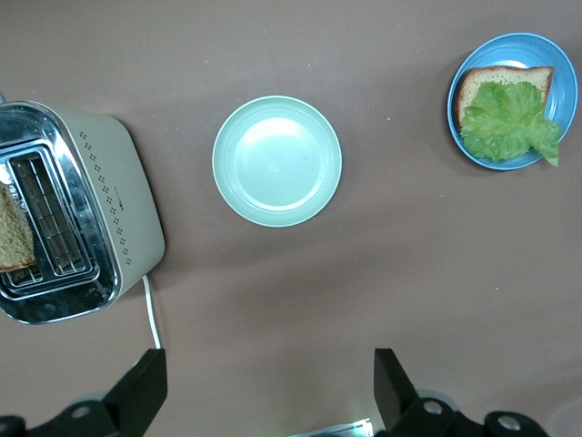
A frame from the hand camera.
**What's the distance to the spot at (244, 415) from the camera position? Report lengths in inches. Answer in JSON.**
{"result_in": 25.8}

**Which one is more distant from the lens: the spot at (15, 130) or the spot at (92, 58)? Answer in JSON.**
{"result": "spot at (92, 58)"}

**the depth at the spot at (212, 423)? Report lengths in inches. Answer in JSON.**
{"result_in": 25.9}

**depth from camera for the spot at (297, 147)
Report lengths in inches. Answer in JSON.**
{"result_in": 21.7}

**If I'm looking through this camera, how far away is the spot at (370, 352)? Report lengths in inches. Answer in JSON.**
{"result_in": 25.0}

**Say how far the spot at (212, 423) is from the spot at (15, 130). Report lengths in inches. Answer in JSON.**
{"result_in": 22.6}

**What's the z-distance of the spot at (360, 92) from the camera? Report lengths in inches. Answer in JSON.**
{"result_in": 21.4}

